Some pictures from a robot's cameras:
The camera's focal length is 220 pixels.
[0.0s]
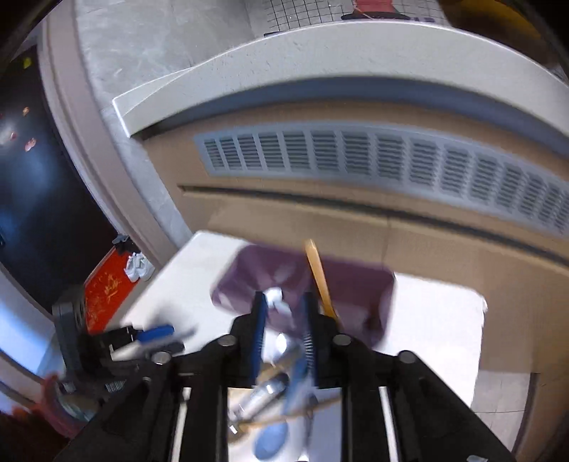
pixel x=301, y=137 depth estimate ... 240 mm
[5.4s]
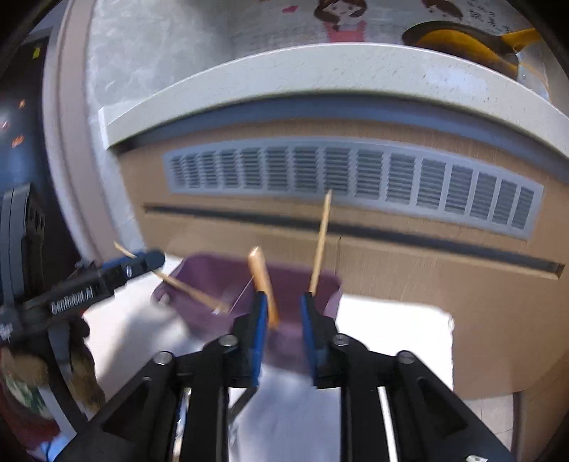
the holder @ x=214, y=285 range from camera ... 282 mm
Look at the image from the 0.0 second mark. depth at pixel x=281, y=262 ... 282 mm
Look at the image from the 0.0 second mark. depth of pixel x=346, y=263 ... 232 mm
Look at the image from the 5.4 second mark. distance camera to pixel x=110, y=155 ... 368 mm
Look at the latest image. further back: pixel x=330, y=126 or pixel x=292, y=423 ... pixel x=330, y=126
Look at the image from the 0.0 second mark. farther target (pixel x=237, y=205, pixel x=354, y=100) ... pixel x=237, y=205
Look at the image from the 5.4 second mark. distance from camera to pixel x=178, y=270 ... 239 mm
